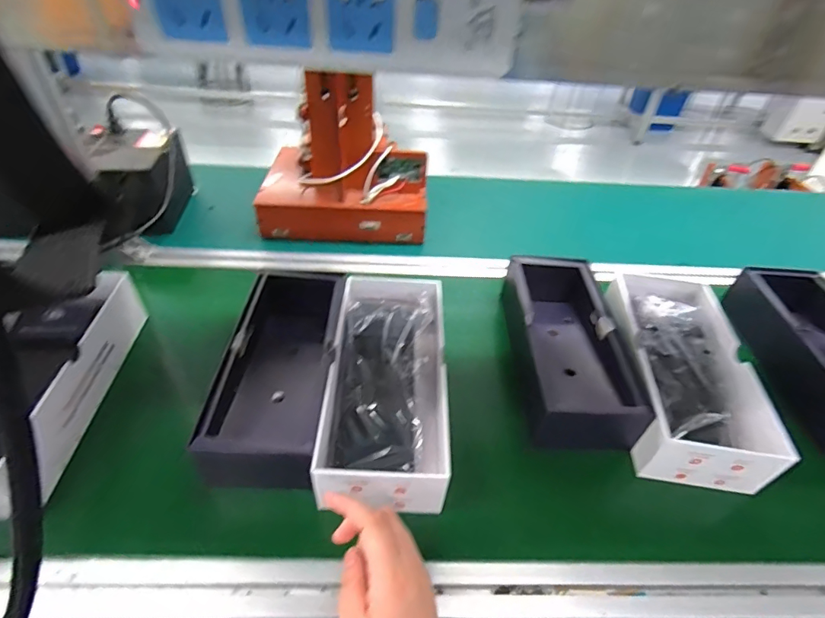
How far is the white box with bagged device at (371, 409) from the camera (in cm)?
48.8
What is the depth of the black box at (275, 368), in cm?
51.2
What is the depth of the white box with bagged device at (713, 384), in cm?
52.6
